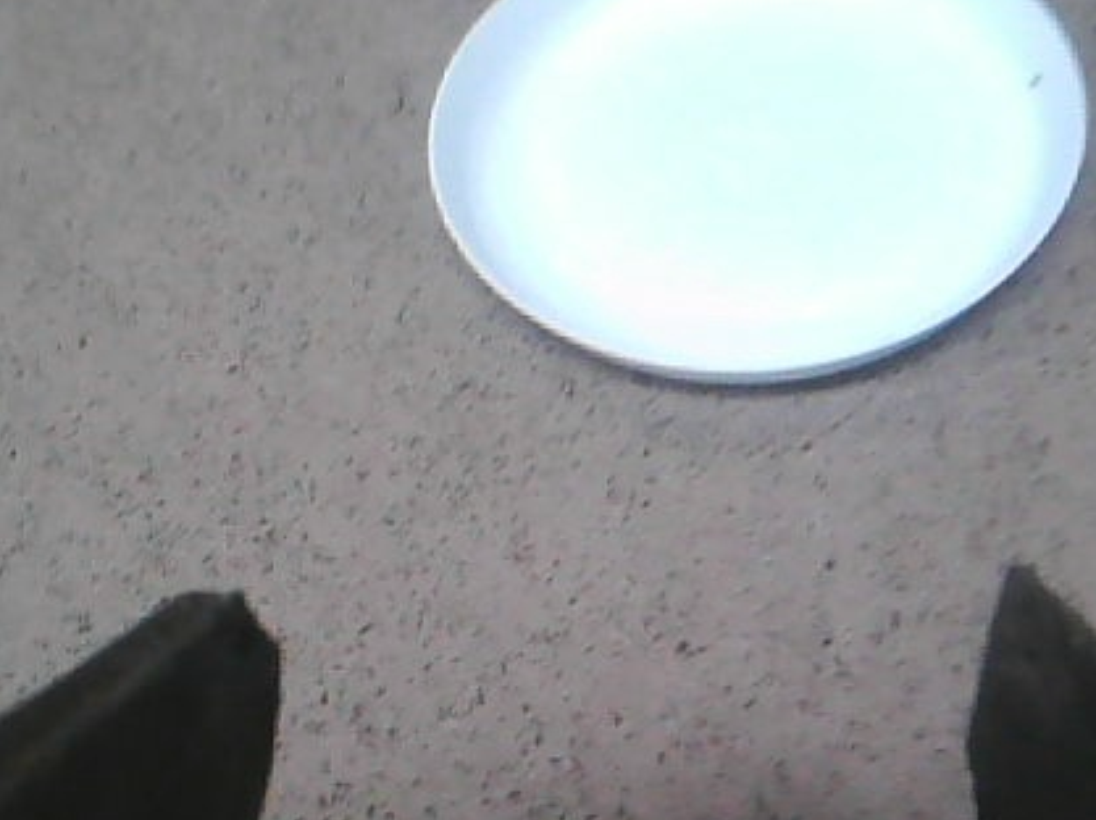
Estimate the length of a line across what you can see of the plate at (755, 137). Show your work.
Real size: about 18.1 cm
Edges: (429, 139), (1084, 139)
Size in pixels = 1084 - 429 = 655 px
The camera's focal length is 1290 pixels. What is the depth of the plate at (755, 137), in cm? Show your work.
Depth = focal length * real size / size in pixels = 1290 * 18.1 / 655 = 35.6 cm
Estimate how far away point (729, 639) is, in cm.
29.8
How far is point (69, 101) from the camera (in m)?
0.425
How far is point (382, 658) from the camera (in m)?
0.306
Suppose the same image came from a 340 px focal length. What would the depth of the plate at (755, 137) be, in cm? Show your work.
Depth = focal length * real size / size in pixels = 340 * 18.1 / 655 = 9.4 cm
